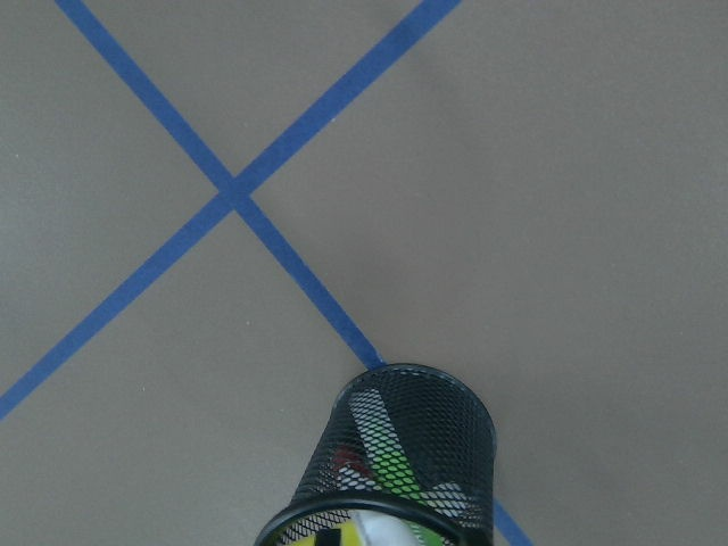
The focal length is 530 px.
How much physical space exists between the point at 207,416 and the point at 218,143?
0.476 feet

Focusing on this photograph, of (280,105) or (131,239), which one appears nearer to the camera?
(280,105)

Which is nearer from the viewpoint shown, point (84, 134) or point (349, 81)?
point (349, 81)

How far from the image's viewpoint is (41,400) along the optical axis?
0.306 m

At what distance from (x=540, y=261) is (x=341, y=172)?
9.3 centimetres

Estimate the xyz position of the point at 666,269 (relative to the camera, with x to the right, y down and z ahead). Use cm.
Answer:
(12.3, -0.2, 21.5)

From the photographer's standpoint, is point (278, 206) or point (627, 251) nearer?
point (627, 251)

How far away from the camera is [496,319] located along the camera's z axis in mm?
236

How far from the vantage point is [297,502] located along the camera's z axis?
6.87 inches

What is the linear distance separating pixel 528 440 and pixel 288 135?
179 millimetres

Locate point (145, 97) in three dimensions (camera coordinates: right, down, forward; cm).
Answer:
(-9.8, -8.0, 23.6)

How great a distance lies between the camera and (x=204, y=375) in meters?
0.277

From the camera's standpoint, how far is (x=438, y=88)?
211 mm

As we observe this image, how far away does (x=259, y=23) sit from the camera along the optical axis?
21.7 centimetres

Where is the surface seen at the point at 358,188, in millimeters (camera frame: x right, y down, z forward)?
(-2, -38, 230)

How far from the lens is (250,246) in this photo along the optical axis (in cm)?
24.9

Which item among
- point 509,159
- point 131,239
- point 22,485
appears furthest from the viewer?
point 22,485

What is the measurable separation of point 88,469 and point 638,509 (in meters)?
0.303

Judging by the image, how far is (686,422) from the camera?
23.3 cm

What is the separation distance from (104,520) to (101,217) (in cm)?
19.5

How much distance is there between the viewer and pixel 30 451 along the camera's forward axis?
32.1 cm

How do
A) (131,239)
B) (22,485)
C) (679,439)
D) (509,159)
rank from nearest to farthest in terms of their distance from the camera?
(509,159), (679,439), (131,239), (22,485)

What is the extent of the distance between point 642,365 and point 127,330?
25.0 cm
